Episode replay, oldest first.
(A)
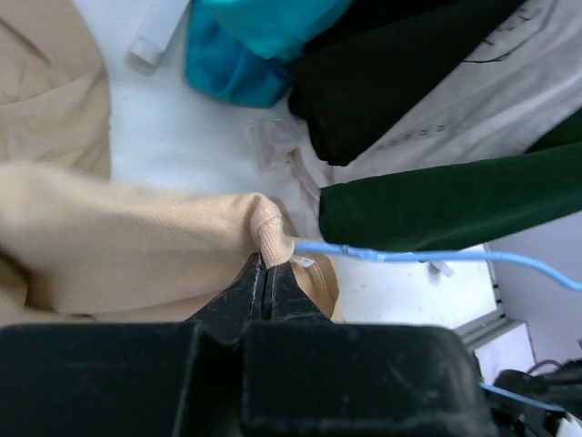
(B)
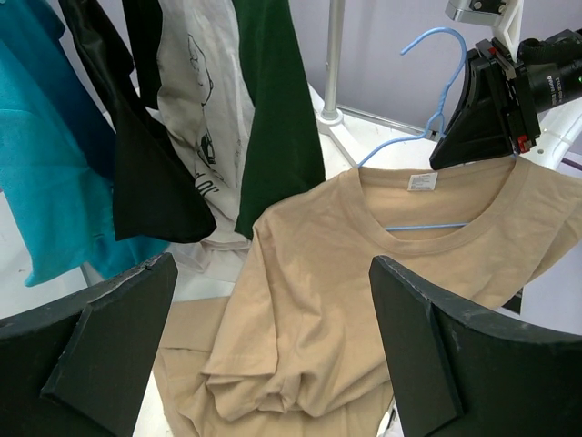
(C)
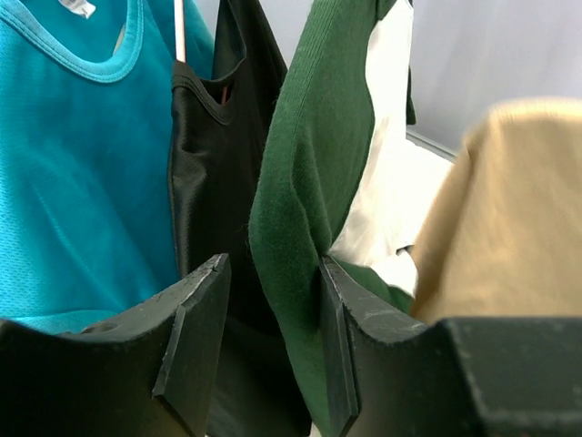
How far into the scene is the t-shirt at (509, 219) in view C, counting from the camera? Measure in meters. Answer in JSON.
{"value_m": 0.246}
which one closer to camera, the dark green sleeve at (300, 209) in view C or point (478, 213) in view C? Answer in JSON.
{"value": "dark green sleeve at (300, 209) in view C"}
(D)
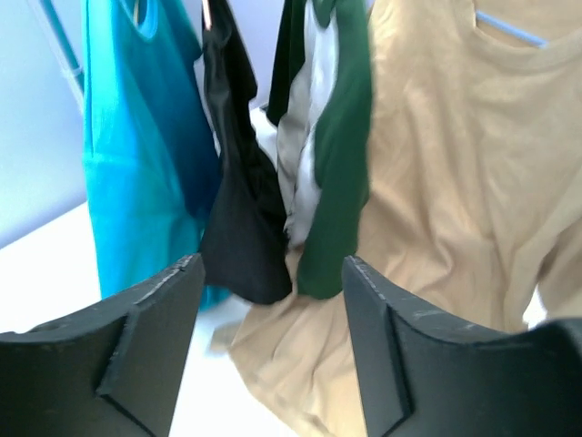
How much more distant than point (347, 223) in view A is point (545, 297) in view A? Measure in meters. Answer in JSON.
{"value_m": 0.336}
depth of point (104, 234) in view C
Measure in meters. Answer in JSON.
{"value_m": 0.184}
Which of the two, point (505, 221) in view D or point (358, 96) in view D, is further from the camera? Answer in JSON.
{"value": "point (505, 221) in view D"}
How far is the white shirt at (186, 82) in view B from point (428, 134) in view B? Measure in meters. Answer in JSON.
{"value_m": 0.505}
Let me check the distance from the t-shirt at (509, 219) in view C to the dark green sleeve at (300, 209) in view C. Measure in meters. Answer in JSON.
{"value_m": 0.192}
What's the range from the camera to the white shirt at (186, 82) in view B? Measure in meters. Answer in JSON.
{"value_m": 0.599}
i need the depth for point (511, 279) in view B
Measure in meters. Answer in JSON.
{"value_m": 0.421}
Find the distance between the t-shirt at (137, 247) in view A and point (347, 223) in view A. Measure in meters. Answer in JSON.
{"value_m": 0.198}
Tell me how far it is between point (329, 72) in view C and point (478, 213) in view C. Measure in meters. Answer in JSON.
{"value_m": 0.170}
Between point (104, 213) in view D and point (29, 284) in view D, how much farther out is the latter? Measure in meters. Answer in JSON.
{"value_m": 0.309}
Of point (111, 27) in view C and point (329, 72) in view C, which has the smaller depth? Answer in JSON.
{"value": "point (329, 72) in view C"}
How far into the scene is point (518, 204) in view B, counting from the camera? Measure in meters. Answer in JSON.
{"value_m": 0.393}
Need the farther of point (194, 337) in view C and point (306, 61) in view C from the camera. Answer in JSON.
{"value": "point (306, 61) in view C"}
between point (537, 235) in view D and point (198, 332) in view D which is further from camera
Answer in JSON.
{"value": "point (198, 332) in view D"}
